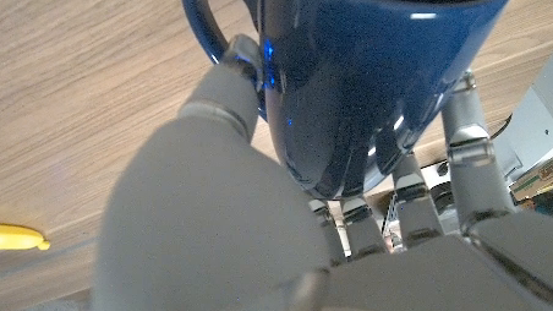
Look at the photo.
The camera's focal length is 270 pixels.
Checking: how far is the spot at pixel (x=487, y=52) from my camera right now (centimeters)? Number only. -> 34.6
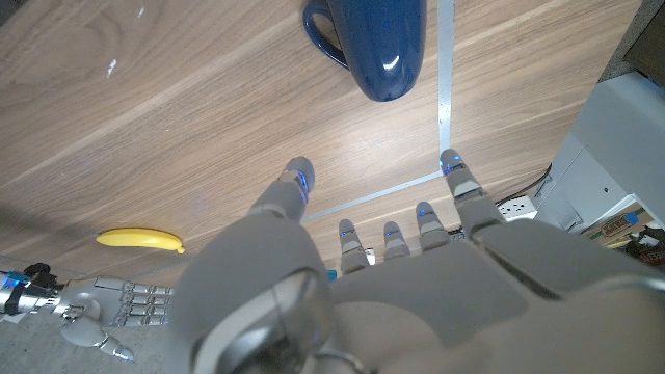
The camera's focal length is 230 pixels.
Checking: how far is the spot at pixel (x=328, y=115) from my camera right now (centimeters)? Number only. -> 34.8
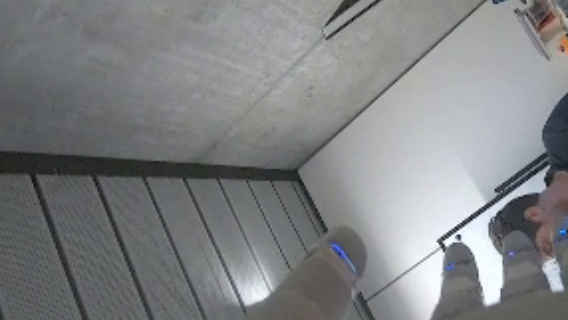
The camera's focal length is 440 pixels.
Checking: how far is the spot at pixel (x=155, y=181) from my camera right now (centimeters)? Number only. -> 203.0
